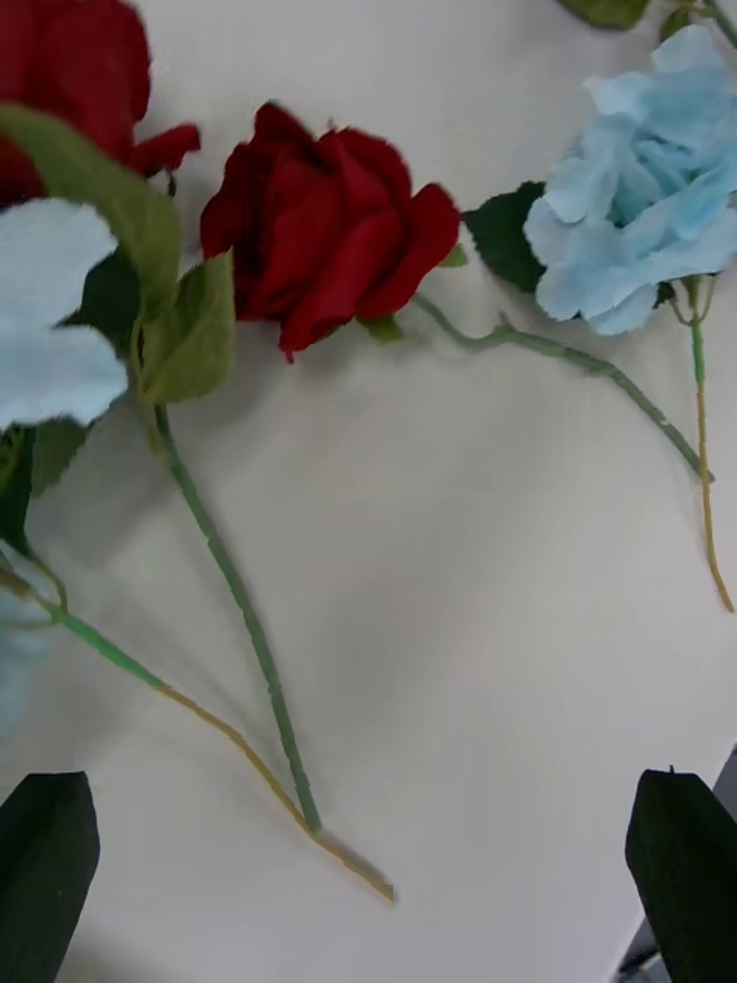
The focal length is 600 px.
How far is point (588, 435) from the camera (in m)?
0.32
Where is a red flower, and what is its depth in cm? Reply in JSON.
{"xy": [329, 223], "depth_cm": 18.9}
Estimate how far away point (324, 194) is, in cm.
18.7
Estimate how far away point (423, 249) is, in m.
0.21
